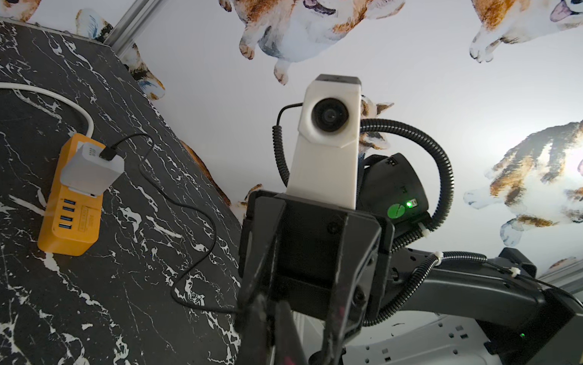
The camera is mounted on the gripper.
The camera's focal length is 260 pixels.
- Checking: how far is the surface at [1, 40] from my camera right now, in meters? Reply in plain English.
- The range from the camera to the surface at [1, 40] is 0.341 meters.
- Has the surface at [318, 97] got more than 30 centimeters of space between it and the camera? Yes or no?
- no
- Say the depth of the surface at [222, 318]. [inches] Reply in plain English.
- The distance from the camera to the surface at [222, 318] is 17.6 inches.
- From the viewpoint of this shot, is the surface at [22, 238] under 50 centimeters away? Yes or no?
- yes
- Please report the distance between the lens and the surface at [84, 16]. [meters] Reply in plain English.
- The z-distance from the camera to the surface at [84, 16] is 0.498 meters.
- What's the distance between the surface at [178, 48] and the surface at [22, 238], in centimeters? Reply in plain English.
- The segment joining the surface at [178, 48] and the surface at [22, 238] has a length of 51.1 centimeters.
